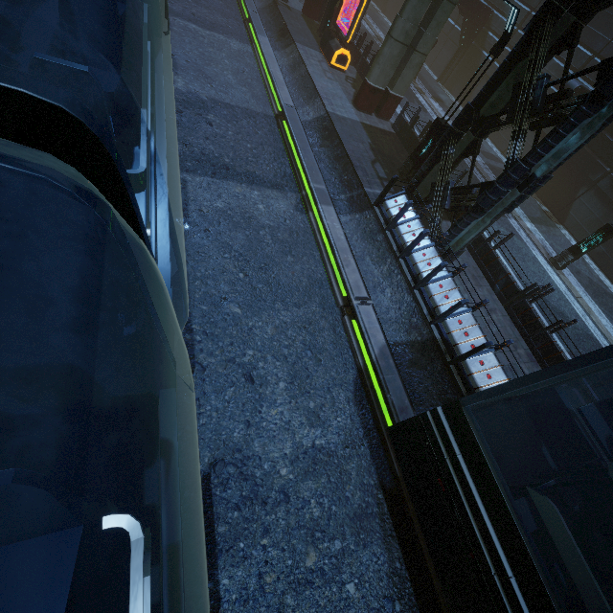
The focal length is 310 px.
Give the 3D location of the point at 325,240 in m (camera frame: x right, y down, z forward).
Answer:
(0.63, -2.20, 10.28)

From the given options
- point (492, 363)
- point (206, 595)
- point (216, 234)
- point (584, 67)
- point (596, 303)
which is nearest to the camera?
point (206, 595)

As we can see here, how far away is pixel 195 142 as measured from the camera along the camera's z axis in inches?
422

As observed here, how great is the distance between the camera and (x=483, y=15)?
21.8m

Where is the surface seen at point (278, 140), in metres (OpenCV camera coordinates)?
(-1.19, -7.00, 12.91)

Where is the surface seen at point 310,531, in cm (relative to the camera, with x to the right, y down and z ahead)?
(8, 432, 589)

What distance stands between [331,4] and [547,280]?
19.2 m

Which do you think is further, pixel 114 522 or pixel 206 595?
pixel 206 595

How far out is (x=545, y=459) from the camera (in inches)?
226

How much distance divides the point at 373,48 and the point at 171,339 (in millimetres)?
28380

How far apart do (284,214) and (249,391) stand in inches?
248

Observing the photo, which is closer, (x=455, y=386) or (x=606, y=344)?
(x=455, y=386)

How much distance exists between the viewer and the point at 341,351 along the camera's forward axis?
8414mm

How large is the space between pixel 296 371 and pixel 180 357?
2693 mm

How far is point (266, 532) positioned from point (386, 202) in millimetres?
10015

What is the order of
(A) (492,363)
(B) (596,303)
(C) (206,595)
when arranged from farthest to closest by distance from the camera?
(B) (596,303)
(A) (492,363)
(C) (206,595)

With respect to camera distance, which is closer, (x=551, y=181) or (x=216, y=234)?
(x=216, y=234)

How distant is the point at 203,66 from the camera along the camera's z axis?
1374 centimetres

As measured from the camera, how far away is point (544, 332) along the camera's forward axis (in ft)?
31.8

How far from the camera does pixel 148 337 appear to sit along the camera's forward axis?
224 cm

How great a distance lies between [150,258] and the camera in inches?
86.8

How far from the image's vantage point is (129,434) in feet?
11.7

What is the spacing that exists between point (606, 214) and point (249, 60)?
67.8 ft
